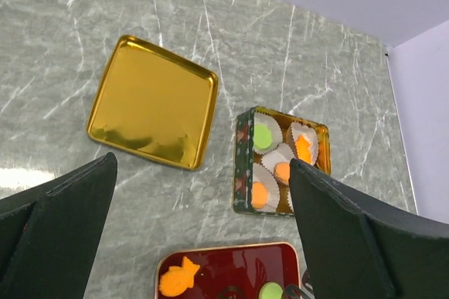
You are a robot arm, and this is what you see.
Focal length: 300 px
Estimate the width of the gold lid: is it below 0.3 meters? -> yes
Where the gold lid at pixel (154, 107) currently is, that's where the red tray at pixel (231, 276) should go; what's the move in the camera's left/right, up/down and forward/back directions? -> left by 0.118 meters; up by 0.254 meters; forward by 0.014 meters
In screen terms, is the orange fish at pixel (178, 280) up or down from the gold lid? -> down
